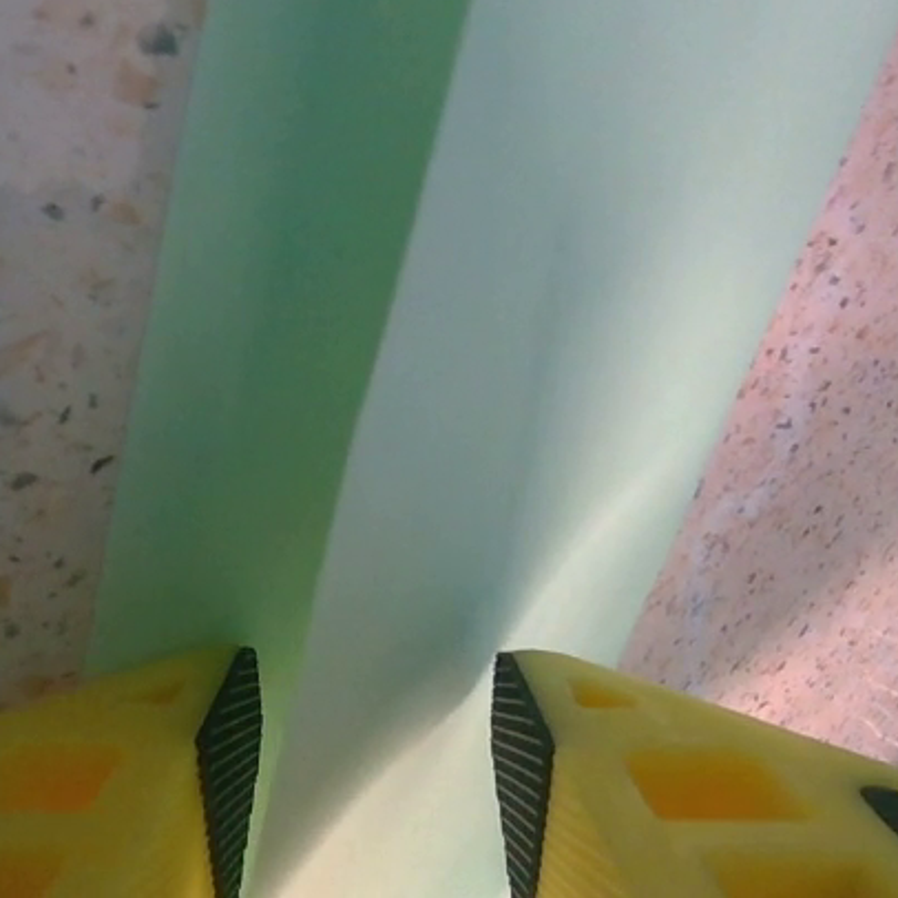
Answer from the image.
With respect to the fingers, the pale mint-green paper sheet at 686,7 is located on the right.
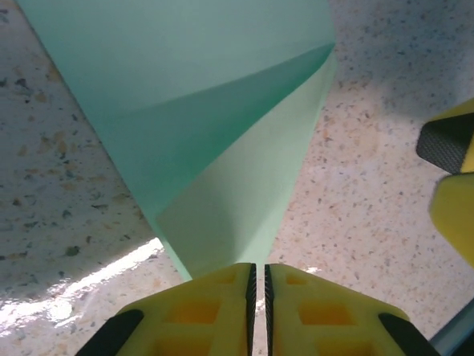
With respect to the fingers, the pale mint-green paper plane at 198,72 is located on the left.
